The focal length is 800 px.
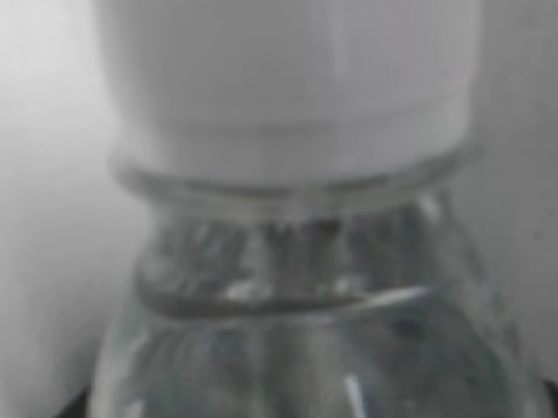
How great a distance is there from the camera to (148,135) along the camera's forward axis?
0.355 ft

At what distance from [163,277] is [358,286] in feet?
0.092

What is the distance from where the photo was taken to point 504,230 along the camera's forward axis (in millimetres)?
108

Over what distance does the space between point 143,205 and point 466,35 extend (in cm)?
4.8

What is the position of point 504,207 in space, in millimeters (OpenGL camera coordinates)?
(30, 0, -107)

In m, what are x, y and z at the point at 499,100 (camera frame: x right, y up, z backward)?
(0.028, 0.014, -0.101)

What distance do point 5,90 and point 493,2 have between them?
0.060 m

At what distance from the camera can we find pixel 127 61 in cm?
10.4

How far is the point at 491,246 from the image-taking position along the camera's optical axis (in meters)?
0.109

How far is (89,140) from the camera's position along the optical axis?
0.103 m

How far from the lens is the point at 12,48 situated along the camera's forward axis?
0.099 m

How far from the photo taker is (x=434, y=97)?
0.104 m

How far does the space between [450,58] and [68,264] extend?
57 mm

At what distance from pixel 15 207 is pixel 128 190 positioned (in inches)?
0.58

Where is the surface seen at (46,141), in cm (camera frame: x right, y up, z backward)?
(-2.9, 0.8, -10.4)

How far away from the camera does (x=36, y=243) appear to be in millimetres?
109

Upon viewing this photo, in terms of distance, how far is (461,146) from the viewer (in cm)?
10.6

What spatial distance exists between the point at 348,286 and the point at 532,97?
0.036m
